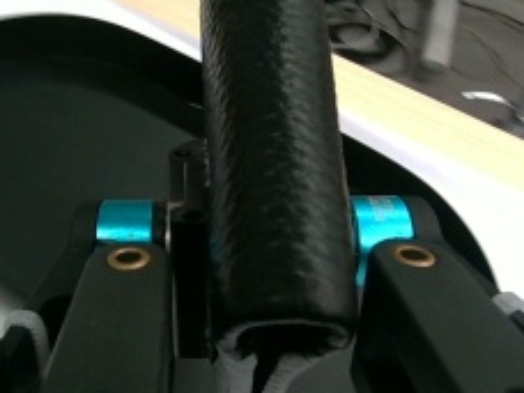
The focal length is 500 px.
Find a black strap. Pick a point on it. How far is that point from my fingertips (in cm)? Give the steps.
Where the fingertips would meet: at (241, 237), depth ≈ 11.2 cm
Black strap: at (272, 127), depth ≈ 8.1 cm
Ahead = object depth - fingertip depth = 8.1 - 11.2 = -3.1 cm
Right of the fingertips ≈ 0.3 cm
Down from the fingertips ≈ -2.0 cm
Straight-line distance = sqrt(ahead^2 + right^2 + down^2) = sqrt((-3.1)^2 + 0.3^2 + (-2.0)^2) = 3.7 cm
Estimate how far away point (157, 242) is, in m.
0.09
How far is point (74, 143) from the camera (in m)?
0.26
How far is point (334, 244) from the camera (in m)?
0.07
